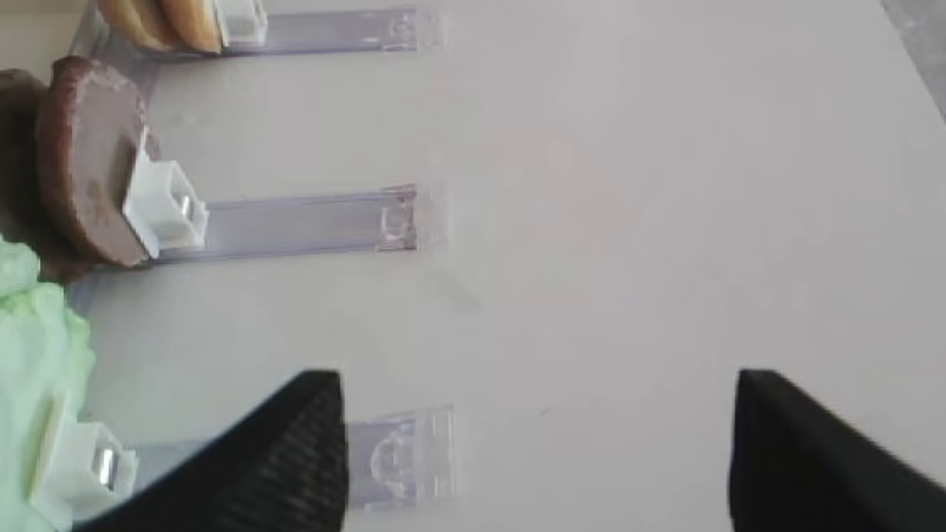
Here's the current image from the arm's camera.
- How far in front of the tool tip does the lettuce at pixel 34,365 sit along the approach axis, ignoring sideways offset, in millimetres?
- 121 millimetres
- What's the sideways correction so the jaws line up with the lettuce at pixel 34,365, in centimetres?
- Left 15.5 centimetres
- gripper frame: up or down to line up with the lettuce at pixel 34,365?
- Down
